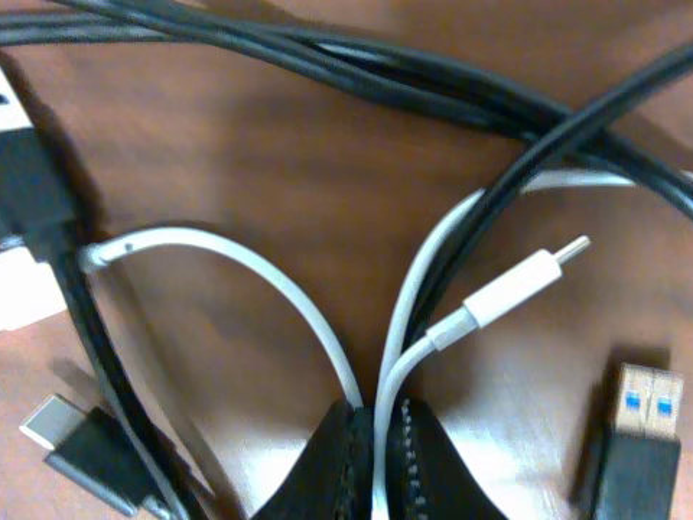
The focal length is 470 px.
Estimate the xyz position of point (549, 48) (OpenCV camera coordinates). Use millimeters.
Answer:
(37, -38, 82)

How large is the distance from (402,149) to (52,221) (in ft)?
0.217

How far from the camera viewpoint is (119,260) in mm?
96

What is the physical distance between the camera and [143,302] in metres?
0.097

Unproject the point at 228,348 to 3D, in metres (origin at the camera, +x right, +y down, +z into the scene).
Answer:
(-0.024, 0.018, 0.098)

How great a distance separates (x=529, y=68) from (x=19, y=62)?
0.093 metres

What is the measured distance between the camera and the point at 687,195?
7.6 centimetres

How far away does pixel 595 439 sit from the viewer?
3.79 inches

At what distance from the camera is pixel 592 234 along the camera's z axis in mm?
86

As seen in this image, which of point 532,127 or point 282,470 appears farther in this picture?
point 282,470

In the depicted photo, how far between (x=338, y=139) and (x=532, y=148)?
35mm

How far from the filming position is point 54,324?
0.100m

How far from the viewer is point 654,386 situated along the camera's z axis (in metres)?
0.091

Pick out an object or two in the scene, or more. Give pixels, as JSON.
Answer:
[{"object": "thin white cord", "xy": [406, 295]}]

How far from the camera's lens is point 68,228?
3.61 inches

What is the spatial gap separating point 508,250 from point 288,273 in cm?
4.3
